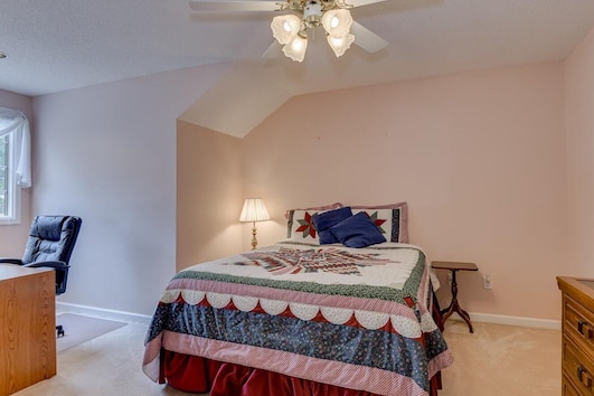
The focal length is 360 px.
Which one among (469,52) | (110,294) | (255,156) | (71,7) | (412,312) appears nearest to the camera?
(412,312)

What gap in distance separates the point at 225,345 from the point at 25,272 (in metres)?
1.52

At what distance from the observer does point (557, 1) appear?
2.30 m

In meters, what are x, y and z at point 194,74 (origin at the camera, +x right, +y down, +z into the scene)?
(-0.97, -1.17, 3.32)

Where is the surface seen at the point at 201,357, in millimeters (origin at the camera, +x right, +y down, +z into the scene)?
(-575, 961, 2130)

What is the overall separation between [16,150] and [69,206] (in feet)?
3.11

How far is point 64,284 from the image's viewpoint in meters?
2.88

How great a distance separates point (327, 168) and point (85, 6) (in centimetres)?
268

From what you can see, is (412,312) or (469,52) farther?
(469,52)

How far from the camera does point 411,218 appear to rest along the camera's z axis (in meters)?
3.76

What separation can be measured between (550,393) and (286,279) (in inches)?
68.7

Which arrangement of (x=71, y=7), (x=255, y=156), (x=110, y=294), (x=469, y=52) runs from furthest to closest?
1. (x=255, y=156)
2. (x=110, y=294)
3. (x=469, y=52)
4. (x=71, y=7)

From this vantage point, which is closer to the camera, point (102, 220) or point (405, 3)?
point (405, 3)

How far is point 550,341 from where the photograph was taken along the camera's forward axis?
9.84 ft

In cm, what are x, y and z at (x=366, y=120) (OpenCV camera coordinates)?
(76, -86, 395)

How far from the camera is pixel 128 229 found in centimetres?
355

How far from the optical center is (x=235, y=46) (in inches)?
113

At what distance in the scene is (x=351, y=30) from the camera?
2.11 m

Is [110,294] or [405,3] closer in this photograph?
[405,3]

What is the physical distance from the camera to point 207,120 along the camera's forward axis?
3.68 m

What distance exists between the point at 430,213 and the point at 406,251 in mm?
798

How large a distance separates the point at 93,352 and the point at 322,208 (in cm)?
249

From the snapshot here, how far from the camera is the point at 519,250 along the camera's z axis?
3.41 meters
